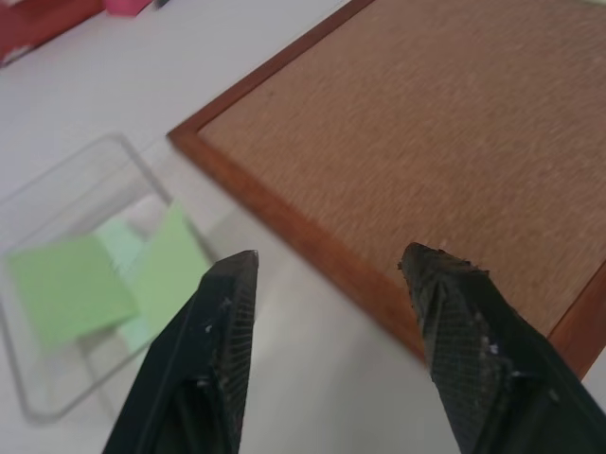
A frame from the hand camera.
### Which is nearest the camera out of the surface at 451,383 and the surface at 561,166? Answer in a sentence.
The surface at 451,383 is in front.

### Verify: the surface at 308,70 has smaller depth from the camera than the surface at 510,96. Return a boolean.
false

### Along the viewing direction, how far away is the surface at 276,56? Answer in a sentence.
Its depth is about 334 mm.

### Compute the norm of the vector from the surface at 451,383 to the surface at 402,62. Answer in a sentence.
My estimate is 277 mm.

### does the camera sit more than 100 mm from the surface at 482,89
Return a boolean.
true

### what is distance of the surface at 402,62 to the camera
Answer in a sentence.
That's 293 mm.

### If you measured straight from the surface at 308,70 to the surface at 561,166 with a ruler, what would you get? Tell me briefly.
Straight line: 203 mm.

